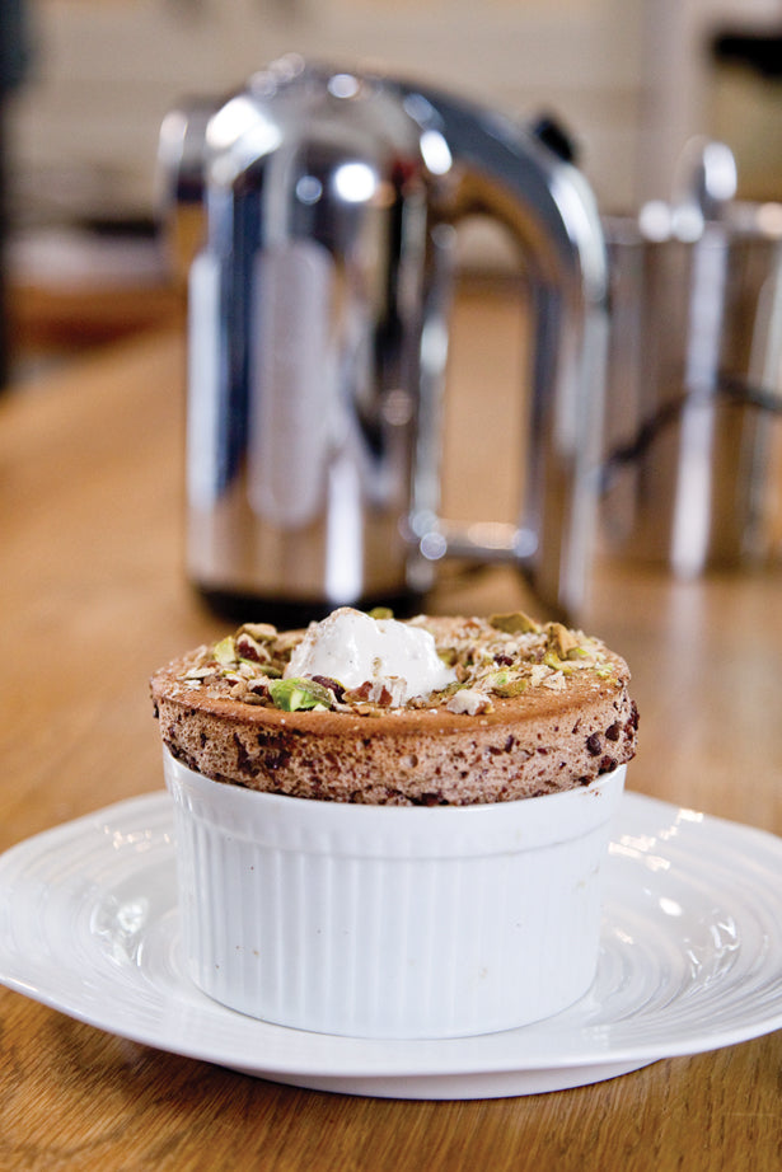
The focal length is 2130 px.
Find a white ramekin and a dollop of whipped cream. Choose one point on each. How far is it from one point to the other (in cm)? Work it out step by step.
White ramekin: at (389, 906), depth ≈ 41.7 cm
Dollop of whipped cream: at (371, 655), depth ≈ 43.8 cm
Offset across the image ≈ 4.9 cm
Depth offset = 43.8 - 41.7 = 2.1 cm
Distance = √(offset across the image² + depth offset²) = √(4.9² + 2.1²) = 5.3 cm
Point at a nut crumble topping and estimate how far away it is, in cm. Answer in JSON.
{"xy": [457, 646], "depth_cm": 47.0}
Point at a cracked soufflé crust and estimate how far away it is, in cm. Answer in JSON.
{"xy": [411, 745], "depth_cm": 40.4}
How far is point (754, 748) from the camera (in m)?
0.654
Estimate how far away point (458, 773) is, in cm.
40.8
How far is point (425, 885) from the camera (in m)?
0.415
